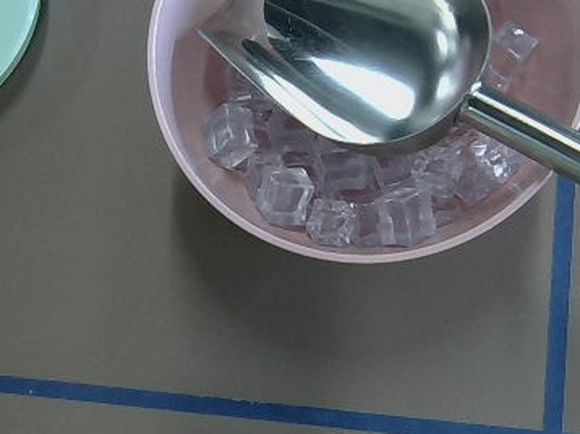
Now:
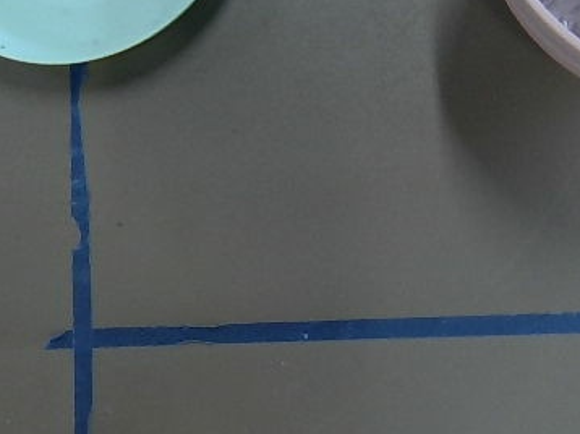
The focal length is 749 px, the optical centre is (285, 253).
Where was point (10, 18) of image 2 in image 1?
out of view
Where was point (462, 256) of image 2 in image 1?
[170, 341]
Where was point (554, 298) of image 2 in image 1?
[238, 387]
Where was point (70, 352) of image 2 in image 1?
out of view
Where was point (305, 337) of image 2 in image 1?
[31, 392]
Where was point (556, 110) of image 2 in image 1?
hidden
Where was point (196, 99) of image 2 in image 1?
out of view
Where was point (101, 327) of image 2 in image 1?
out of view
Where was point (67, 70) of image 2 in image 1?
out of view
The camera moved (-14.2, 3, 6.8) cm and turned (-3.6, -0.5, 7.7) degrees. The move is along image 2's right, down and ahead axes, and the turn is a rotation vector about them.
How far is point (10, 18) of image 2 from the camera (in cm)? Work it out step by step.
Same point in image 1: out of view, so can't triangulate
Depth ≈ 38.9 cm
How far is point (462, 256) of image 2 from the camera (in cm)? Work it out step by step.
Same point in image 1: (170, 341)
Lens distortion: small
Corrected for the turn = (170, 341) rotated by (3.6, 0.5, -7.7) degrees = (187, 308)
Disparity in x = 187 - 462 = -275 px
Pixels from centre = 187 - 285 = -98 px
Depth = (focal length * move right - pixels from centre * move ahead) / disparity = (749 * (-14.2) - (-98) * 6.8) / (-275) = (-10635.8 - (-666.4)) / (-275) = -9969.4 / (-275) = 36.3 cm
